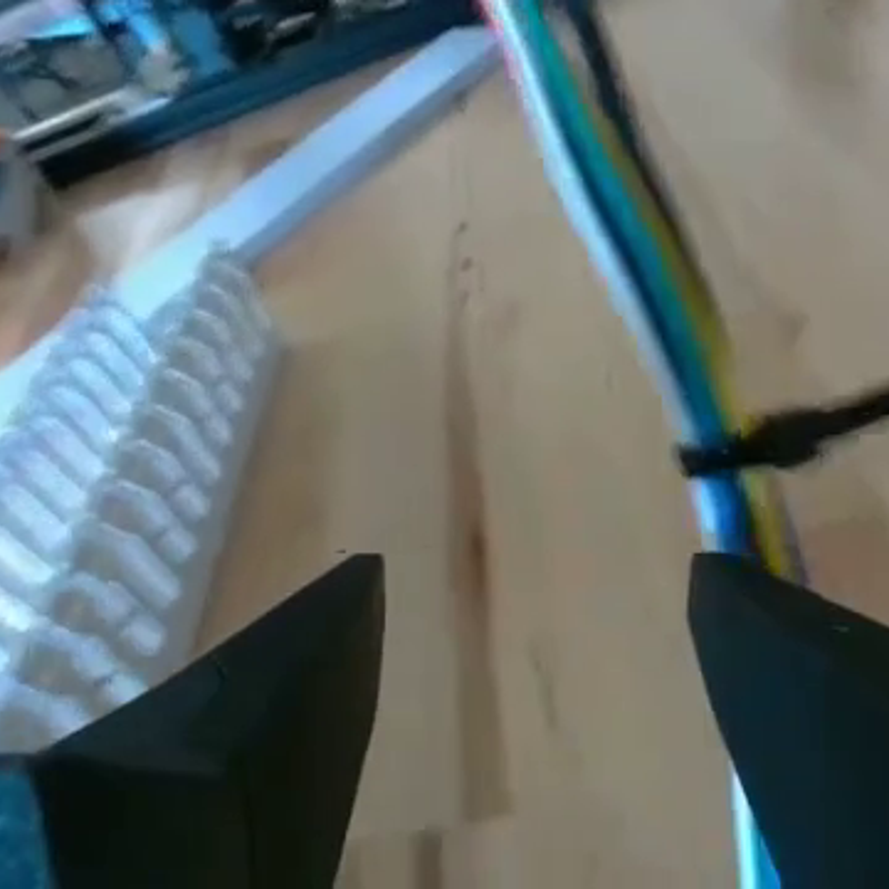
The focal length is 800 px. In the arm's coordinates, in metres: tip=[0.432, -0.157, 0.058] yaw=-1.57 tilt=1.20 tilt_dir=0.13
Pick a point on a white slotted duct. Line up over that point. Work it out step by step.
White slotted duct: pixel (33, 628)
Going straight down, the gripper lands at: (630, 786)
Error right in the image ~ -0.118 m
Error up in the image ~ 0.034 m
Image right, in the arm's axes = (cos(yaw), sin(yaw)) = (cos(-1.57), sin(-1.57)) = (0.001, -1.000)
Image up, in the arm's axes = (-sin(yaw), cos(yaw)) = (1.000, 0.001)
Move = error right * image right + error up * image up = -0.118 * (0.001, -1.000) + 0.034 * (1.000, 0.001) = (0.034, 0.118) m
New position = tip + move = (0.432, -0.157) + (0.034, 0.118) = (0.466, -0.039) m
Length of the move = sqrt(0.034**2 + 0.118**2) = 0.123 m
Already lined up (within 0.02 m)? 0.123 >= 0.02, so no
